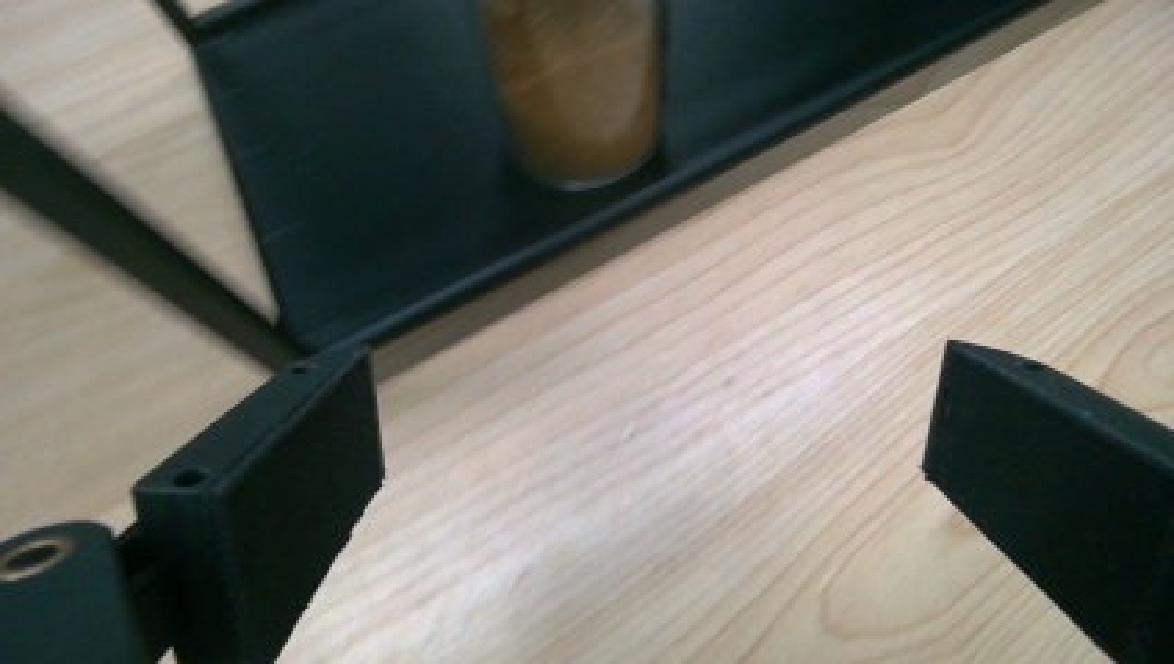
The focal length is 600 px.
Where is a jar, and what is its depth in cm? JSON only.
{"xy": [577, 84], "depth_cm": 16.8}
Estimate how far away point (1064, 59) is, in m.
0.207
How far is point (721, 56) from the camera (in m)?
0.213
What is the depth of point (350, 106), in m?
0.220
